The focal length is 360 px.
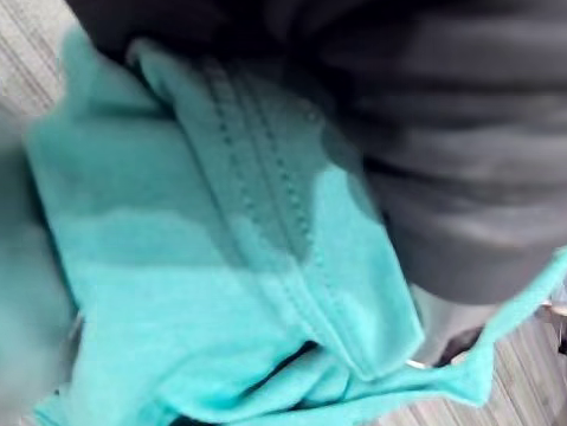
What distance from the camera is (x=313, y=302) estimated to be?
0.06m

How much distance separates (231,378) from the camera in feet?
0.24

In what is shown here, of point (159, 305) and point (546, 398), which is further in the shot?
point (546, 398)

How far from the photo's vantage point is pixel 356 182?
0.194 feet

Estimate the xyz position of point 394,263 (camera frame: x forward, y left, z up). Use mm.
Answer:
(62, -20, -9)

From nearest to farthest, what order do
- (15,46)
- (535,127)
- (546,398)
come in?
(535,127) < (15,46) < (546,398)

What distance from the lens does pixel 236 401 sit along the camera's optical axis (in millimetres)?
74

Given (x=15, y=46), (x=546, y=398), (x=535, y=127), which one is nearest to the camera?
(x=535, y=127)

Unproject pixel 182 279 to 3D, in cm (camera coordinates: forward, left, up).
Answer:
(6.4, 1.8, -1.2)

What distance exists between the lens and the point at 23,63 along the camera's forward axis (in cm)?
52.4

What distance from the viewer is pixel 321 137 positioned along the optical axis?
0.06 meters

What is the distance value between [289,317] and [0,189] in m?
0.07

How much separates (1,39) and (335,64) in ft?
2.10

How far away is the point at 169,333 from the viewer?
0.215 ft

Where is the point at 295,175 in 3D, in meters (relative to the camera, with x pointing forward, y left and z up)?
(0.059, -0.002, 0.006)

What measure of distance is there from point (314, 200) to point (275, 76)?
0.02 metres

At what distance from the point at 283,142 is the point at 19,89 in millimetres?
610

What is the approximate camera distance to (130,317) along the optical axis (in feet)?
0.21

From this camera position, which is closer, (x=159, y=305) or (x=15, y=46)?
(x=159, y=305)

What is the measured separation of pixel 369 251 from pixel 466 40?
0.03m

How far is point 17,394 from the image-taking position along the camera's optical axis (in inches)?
2.31

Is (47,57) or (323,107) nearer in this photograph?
(323,107)
